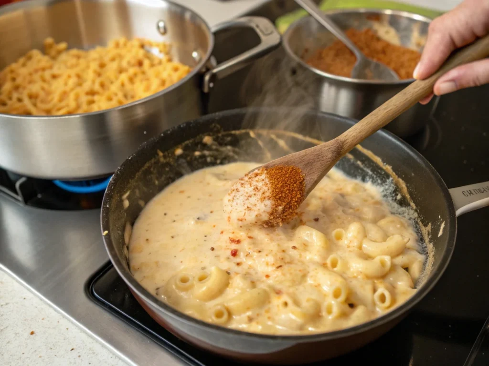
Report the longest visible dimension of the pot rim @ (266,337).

About 9.7 inches

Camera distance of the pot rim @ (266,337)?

About 19.1 inches

